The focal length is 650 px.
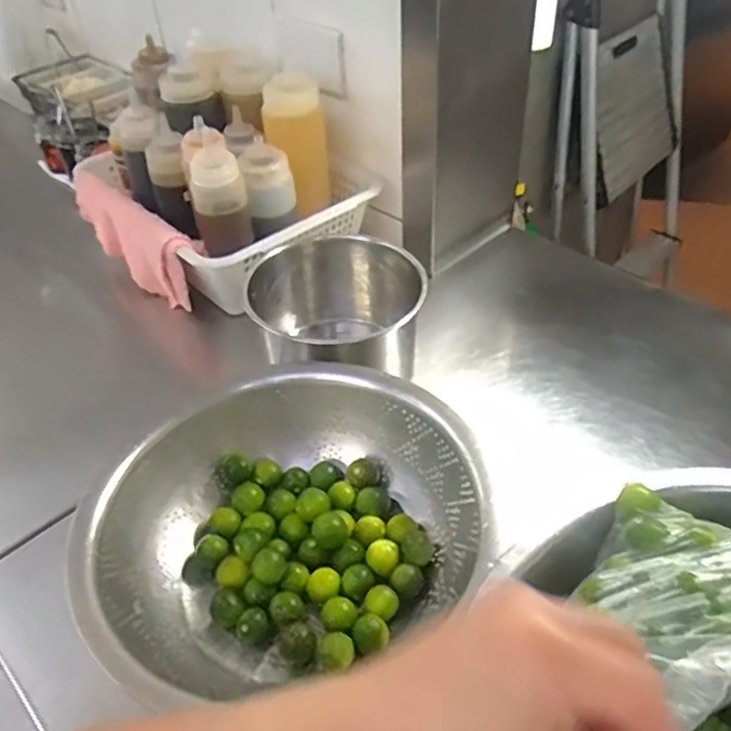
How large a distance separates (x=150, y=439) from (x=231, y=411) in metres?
0.07

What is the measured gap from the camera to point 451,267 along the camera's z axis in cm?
82.1

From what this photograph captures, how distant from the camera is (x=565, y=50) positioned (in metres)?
1.10

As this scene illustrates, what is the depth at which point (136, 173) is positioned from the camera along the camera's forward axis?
2.558ft

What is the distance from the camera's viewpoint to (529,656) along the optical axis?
198mm

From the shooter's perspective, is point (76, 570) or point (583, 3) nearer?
point (76, 570)

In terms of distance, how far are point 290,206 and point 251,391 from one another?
0.915ft

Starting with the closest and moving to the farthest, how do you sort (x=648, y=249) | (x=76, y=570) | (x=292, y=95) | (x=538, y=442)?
(x=76, y=570) → (x=538, y=442) → (x=292, y=95) → (x=648, y=249)

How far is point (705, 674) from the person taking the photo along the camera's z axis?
0.27 meters

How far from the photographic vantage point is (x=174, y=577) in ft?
1.66

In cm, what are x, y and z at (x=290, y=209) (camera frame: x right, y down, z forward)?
(-8.6, -17.8, 73.9)

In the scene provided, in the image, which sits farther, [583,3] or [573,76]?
[573,76]

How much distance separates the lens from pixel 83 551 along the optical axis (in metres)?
0.43

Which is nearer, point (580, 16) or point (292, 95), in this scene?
point (292, 95)

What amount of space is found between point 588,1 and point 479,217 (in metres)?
0.47

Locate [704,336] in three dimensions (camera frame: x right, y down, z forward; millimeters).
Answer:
(369, -32, 703)

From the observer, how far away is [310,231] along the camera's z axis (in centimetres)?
73.2

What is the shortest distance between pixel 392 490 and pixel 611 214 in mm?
1238

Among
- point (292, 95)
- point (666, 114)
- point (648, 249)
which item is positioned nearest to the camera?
point (292, 95)

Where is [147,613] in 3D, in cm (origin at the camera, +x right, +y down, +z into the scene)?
(-15.4, 17.5, 45.6)

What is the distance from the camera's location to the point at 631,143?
1.24 meters

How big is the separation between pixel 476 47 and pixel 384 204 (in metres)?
0.21

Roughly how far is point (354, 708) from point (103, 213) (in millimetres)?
710
